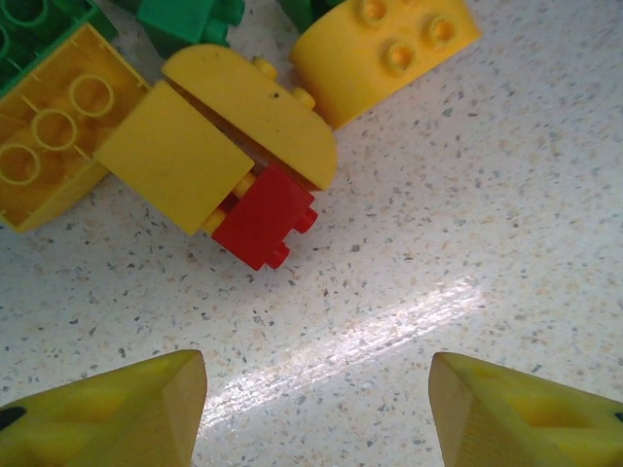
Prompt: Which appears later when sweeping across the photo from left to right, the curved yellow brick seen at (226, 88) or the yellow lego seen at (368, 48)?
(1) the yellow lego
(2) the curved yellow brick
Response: 1

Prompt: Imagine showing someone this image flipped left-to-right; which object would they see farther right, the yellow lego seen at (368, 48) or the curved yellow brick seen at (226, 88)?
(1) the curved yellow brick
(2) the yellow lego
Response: 1

